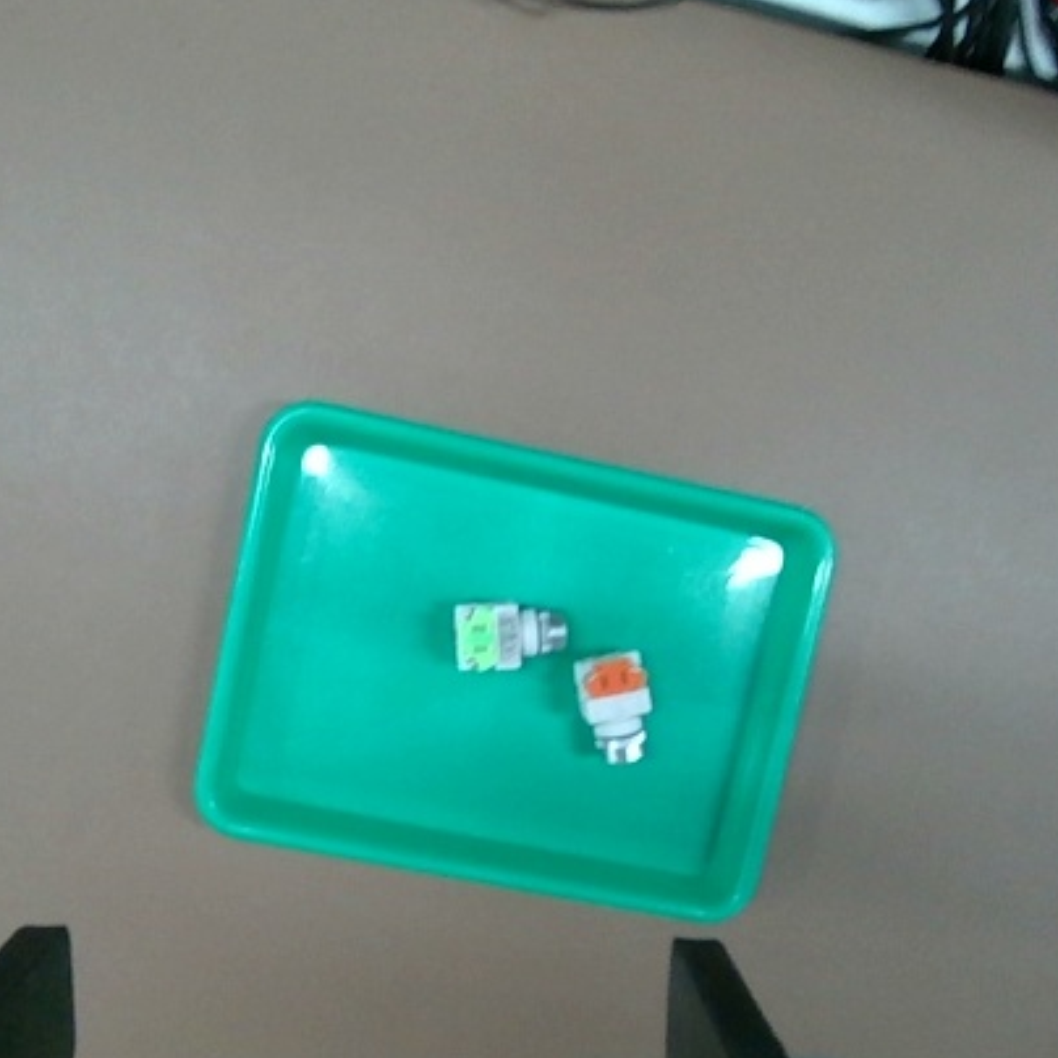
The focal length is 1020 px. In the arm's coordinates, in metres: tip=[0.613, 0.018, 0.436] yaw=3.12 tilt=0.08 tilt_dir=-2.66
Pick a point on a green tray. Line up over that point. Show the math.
Green tray: at (294, 734)
Going straight down, the gripper lands at: (369, 682)
Error right in the image ≈ -0.045 m
Error up in the image ≈ -0.031 m
Image right, in the arm's axes = (cos(yaw), sin(yaw)) = (cos(3.12), sin(3.12)) = (-1.000, 0.022)
Image up, in the arm's axes = (-sin(yaw), cos(yaw)) = (-0.022, -1.000)
Move = error right · image right + error up · image up = -0.045 · (-1.000, 0.022) + (-0.031) · (-0.022, -1.000) = (0.046, 0.030) m
Target = tip + move = (0.613, 0.018) + (0.046, 0.030) = (0.659, 0.048) m
Distance to move = √(0.046² + 0.030²) = 0.055 m
Already lined up (within 0.02 m)? 0.055 ≥ 0.02, so no
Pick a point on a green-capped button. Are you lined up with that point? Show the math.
Green-capped button: at (496, 637)
Going straight down, the gripper lands at: (369, 682)
Error right in the image ≈ 0.072 m
Error up in the image ≈ 0.027 m
Image right, in the arm's axes = (cos(yaw), sin(yaw)) = (cos(3.12), sin(3.12)) = (-1.000, 0.022)
Image up, in the arm's axes = (-sin(yaw), cos(yaw)) = (-0.022, -1.000)
Move = error right · image right + error up · image up = 0.072 · (-1.000, 0.022) + 0.027 · (-0.022, -1.000) = (-0.073, -0.025) m
Target = tip + move = (0.613, 0.018) + (-0.073, -0.025) = (0.540, -0.007) m
Distance to move = √((-0.073)² + (-0.025)²) = 0.077 m
Lined up (within 0.02 m)? 0.077 ≥ 0.02, so no
